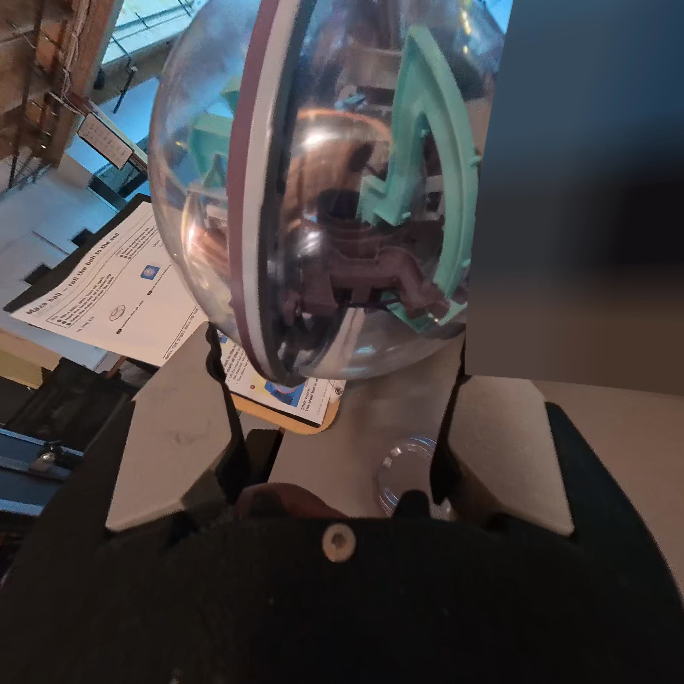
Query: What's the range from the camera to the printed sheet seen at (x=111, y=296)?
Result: About 424 mm.
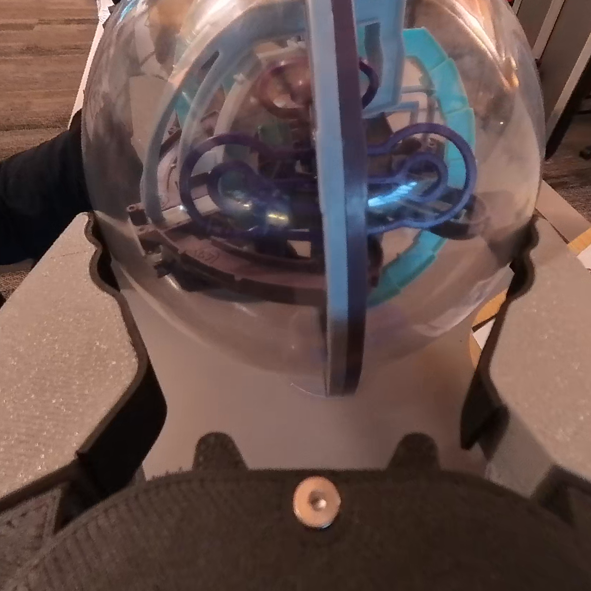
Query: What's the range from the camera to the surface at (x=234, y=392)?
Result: About 397 mm.
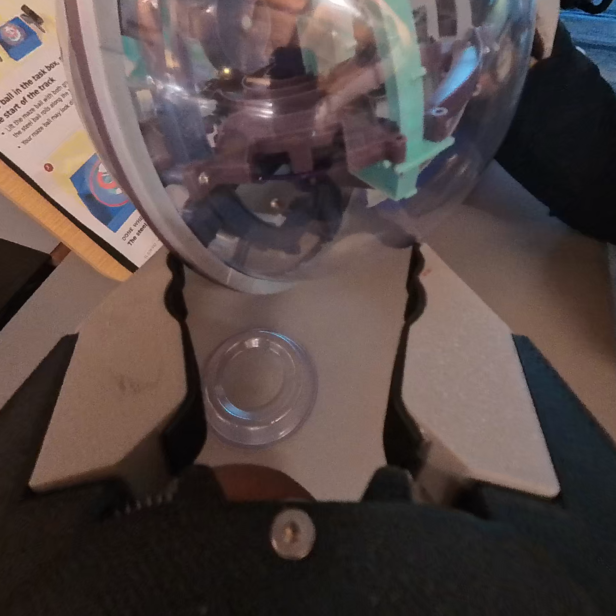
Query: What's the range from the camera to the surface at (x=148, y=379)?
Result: About 77 mm.
